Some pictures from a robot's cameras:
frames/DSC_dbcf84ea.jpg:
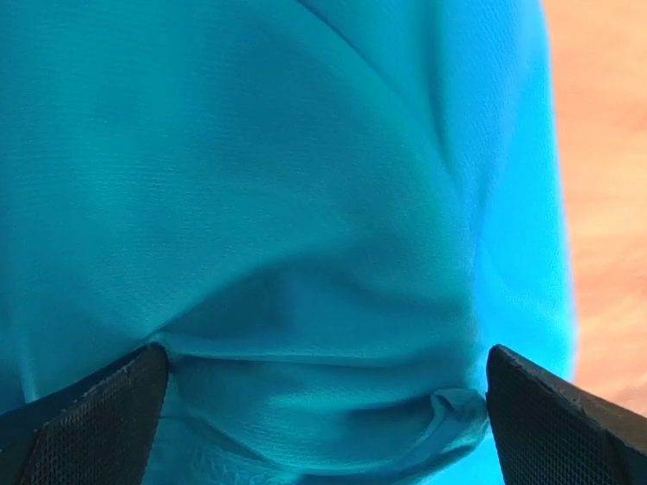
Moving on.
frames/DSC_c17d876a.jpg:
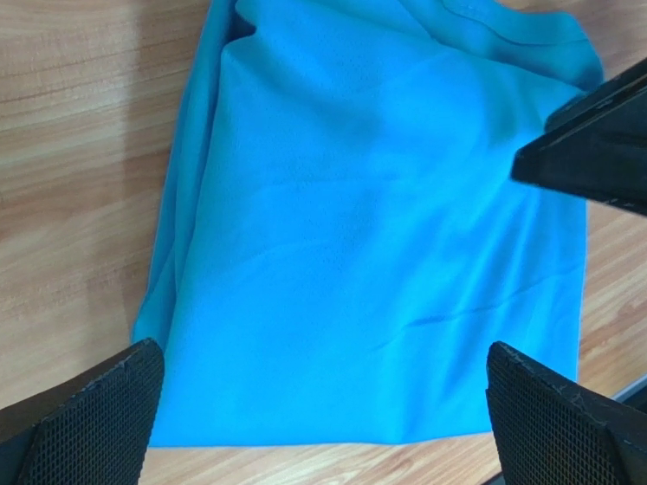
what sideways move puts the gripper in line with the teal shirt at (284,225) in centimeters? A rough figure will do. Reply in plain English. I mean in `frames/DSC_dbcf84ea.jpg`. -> Just about 1 centimetre left.
